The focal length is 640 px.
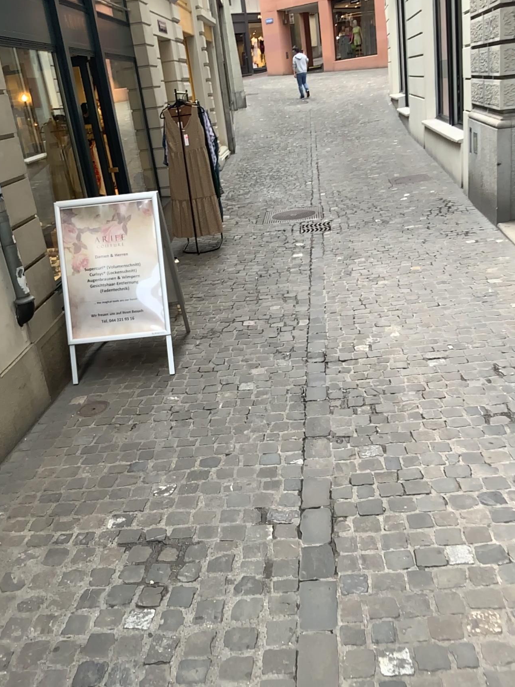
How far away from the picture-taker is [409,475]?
2.69 meters

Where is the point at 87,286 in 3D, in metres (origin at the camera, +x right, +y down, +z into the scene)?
(-1.08, -0.37, 4.10)

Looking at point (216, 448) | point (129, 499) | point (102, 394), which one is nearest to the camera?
point (129, 499)

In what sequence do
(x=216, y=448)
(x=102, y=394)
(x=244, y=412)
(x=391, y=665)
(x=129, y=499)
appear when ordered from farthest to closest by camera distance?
(x=102, y=394) > (x=244, y=412) > (x=216, y=448) > (x=129, y=499) > (x=391, y=665)

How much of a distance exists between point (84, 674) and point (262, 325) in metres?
2.99

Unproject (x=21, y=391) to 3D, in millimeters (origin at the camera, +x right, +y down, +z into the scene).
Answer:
(-1264, 256, 3468)

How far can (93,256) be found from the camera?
13.4 feet

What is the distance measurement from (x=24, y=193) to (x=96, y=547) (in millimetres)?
2140

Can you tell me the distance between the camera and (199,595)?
2202 mm

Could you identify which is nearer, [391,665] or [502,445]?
[391,665]

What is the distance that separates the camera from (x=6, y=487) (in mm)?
2983

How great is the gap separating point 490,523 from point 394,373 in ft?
4.59

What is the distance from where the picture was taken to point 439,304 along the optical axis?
15.1 feet

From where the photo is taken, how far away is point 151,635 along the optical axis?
206 centimetres

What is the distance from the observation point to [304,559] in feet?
7.56

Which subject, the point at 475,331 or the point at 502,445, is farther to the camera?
the point at 475,331

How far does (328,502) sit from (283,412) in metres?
0.85

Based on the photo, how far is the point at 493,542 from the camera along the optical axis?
2242 millimetres

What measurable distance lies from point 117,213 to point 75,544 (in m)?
2.22

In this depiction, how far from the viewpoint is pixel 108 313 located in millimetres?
4088

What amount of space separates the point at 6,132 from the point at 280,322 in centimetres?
218

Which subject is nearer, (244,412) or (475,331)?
(244,412)

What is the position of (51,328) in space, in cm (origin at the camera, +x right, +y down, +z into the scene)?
(-127, -9, 398)
